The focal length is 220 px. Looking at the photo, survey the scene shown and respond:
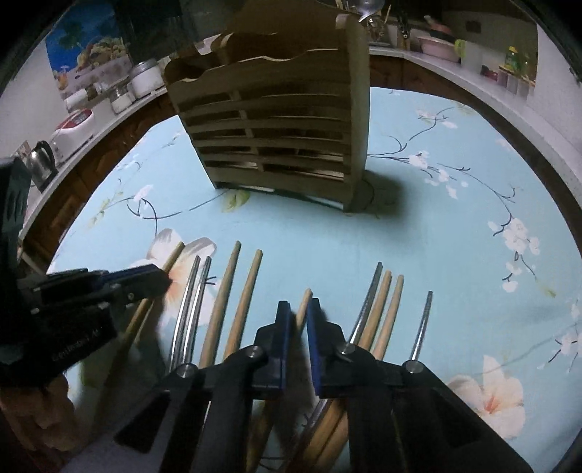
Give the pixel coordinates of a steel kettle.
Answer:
[42, 160]

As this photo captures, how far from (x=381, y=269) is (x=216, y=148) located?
16.0 centimetres

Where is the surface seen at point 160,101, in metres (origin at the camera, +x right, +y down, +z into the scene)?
(-0.842, -0.924, 0.982)

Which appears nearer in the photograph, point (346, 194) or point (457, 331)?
point (457, 331)

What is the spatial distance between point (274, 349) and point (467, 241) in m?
0.153

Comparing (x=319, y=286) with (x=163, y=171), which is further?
(x=163, y=171)

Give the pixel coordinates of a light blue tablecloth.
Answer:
[418, 233]

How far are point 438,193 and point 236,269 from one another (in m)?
0.178

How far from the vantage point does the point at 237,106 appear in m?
0.125

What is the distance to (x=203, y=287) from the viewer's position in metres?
0.145

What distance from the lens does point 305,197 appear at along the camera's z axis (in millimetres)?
181

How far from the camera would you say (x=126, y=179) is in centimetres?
28.8

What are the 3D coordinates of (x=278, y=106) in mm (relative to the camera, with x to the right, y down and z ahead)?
(-10, -88, 117)

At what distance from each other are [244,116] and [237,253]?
0.320ft

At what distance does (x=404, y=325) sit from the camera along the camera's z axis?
11.1 cm

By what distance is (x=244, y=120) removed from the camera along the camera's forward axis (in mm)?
135

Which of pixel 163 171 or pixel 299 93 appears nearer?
pixel 299 93

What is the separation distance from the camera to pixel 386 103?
29.3 centimetres

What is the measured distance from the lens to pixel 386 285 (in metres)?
0.126

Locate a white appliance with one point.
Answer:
(73,131)
